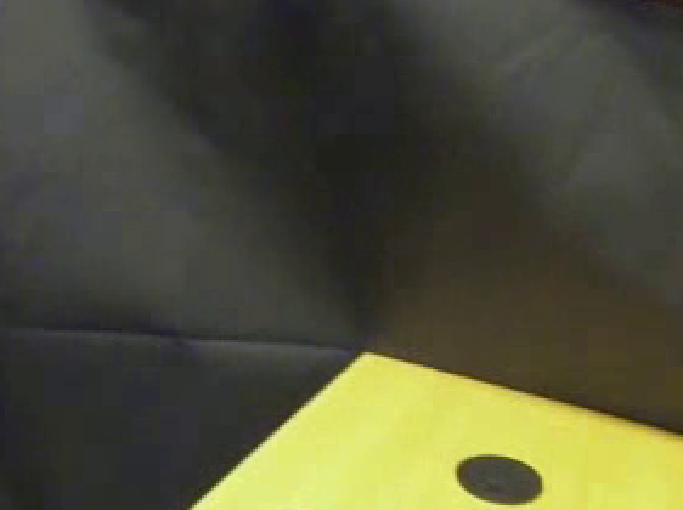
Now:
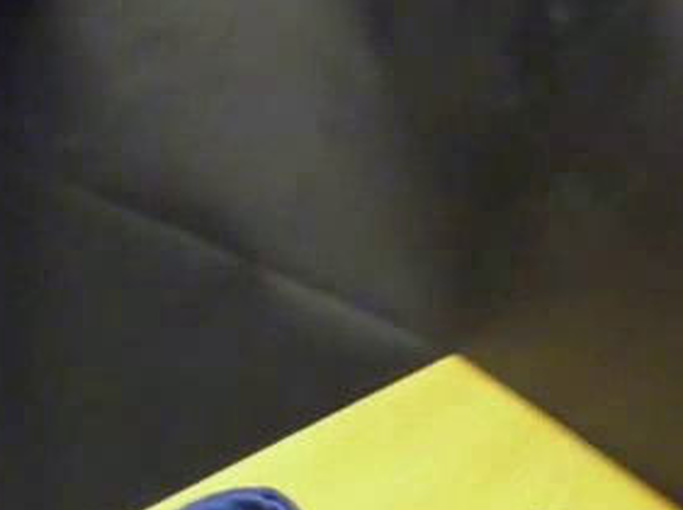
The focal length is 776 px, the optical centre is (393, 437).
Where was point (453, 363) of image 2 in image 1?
[367, 359]
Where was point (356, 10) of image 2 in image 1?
[169, 110]
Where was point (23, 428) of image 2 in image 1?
out of view
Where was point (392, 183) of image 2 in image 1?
[257, 236]
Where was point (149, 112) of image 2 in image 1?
[46, 244]
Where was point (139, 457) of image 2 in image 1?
out of view
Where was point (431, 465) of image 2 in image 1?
[366, 443]
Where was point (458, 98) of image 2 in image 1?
[277, 153]
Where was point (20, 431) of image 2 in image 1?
out of view
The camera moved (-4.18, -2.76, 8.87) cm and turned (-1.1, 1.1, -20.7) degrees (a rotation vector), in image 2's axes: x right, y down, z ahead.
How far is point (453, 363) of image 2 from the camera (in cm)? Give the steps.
Match in image 1: (367, 359)
Lens distortion: too large to triangulate
Estimated depth ≈ 48.9 cm
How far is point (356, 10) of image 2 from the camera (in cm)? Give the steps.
Match in image 1: (169, 110)
Lens distortion: too large to triangulate
Estimated depth ≈ 40.7 cm
